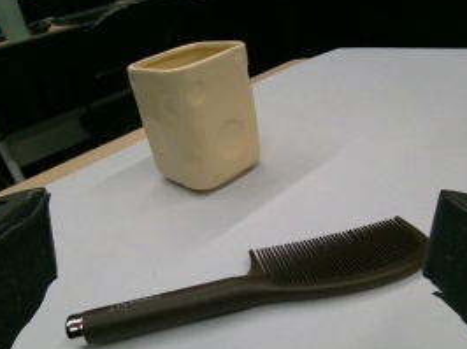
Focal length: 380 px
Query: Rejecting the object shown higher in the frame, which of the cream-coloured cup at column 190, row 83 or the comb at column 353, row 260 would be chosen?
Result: the comb
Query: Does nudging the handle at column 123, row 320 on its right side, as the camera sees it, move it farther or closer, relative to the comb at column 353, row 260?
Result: farther
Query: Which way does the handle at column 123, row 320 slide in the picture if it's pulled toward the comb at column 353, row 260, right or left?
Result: right
